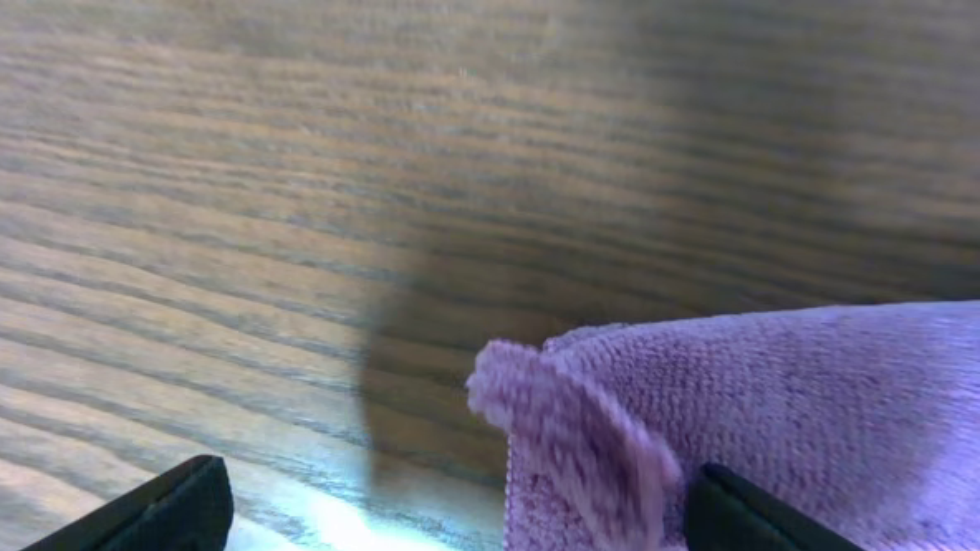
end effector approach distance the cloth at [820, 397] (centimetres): 1.5
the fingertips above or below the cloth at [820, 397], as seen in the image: below
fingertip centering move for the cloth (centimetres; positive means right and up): (7.3, 0.9)
